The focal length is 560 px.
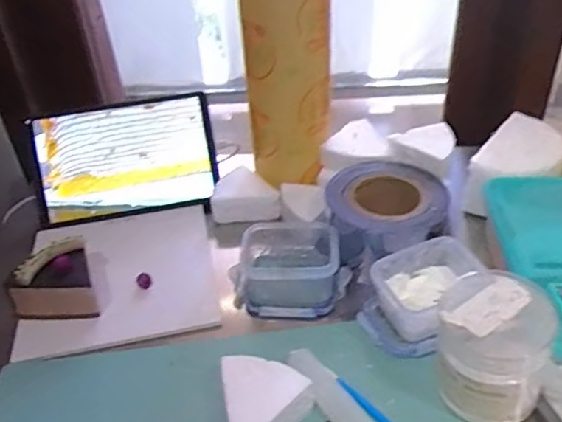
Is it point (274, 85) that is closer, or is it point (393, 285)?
point (393, 285)

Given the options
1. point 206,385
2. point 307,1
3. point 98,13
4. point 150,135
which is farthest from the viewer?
point 98,13

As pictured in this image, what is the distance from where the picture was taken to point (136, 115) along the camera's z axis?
71.9cm

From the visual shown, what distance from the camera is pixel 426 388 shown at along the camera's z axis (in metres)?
0.510

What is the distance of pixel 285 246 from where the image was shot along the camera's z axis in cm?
63.4

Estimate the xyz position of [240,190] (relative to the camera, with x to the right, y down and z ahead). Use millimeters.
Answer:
(-52, -26, 713)

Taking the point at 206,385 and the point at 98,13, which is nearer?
the point at 206,385

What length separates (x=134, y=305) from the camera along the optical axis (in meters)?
0.610

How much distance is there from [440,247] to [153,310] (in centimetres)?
31.4

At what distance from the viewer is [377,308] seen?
585mm

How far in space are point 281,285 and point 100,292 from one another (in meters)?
0.197

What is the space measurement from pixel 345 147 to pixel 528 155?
0.215 meters

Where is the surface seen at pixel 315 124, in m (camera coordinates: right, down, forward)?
(0.042, -0.105, 0.676)

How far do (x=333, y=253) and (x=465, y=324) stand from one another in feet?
0.610

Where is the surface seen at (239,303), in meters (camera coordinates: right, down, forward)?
(-0.047, 0.104, 0.623)

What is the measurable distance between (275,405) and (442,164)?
0.347 meters

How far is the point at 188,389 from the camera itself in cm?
52.4

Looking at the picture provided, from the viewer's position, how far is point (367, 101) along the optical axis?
8.104 ft

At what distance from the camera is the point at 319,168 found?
704 mm

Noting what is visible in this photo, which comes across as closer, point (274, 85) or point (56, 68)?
point (274, 85)

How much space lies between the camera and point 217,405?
500mm

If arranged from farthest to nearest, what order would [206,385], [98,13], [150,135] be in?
[98,13]
[150,135]
[206,385]

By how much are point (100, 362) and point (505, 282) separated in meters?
0.392
